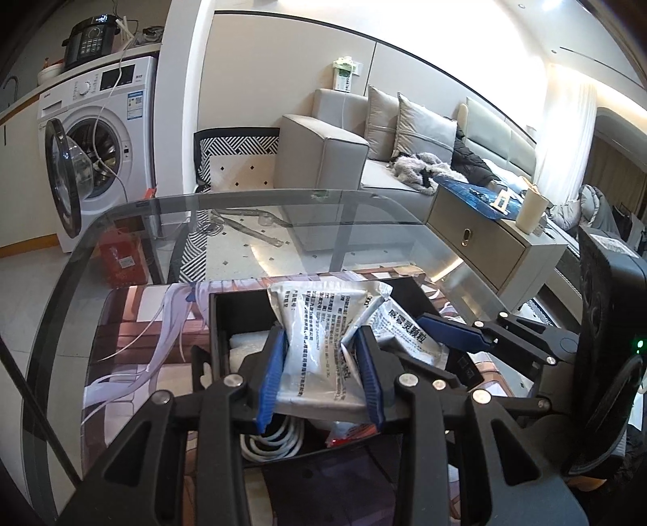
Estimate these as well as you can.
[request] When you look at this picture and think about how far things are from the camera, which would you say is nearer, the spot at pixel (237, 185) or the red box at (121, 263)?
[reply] the red box at (121, 263)
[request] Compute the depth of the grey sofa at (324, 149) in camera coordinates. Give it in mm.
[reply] Maybe 795 mm.
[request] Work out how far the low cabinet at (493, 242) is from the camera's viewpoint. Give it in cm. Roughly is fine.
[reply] I'd estimate 63 cm.
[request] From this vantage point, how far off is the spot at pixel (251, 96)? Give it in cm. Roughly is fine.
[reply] About 116 cm from the camera.
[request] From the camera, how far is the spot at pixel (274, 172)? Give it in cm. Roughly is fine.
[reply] 151 cm from the camera.
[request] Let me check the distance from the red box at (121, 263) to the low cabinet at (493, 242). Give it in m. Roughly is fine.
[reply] About 0.89 m.
